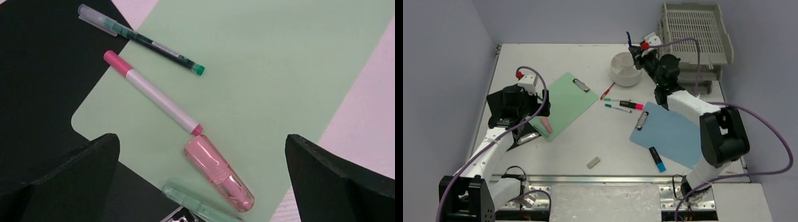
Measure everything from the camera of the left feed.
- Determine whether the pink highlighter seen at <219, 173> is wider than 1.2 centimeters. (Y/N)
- Y
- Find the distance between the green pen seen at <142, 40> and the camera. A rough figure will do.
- 28 centimeters
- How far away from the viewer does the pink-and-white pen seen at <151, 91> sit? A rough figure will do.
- 28 centimeters
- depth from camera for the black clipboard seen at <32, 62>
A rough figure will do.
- 28 centimeters
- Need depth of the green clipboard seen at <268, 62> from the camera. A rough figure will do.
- 29 centimeters
